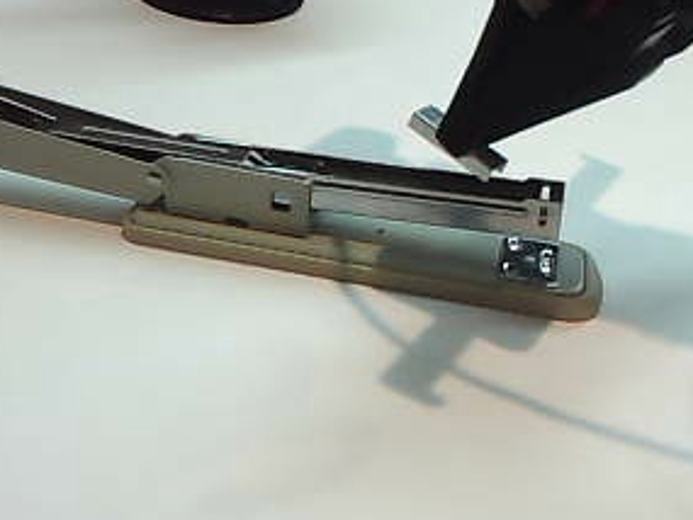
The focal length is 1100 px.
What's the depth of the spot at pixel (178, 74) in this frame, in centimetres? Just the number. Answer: 49.4
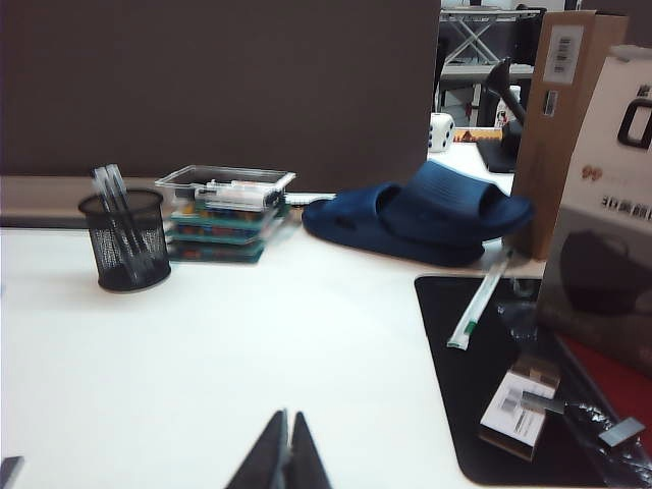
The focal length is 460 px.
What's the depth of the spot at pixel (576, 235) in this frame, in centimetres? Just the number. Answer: 41.3
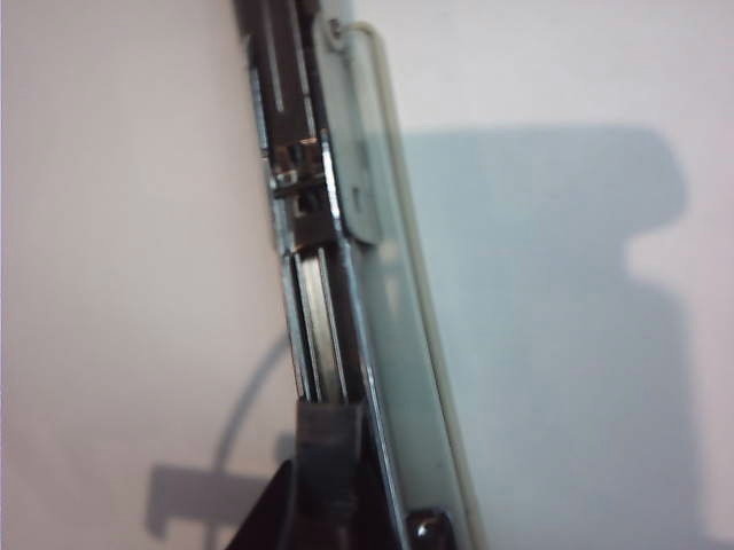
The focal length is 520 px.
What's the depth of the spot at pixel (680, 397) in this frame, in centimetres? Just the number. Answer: 11.9
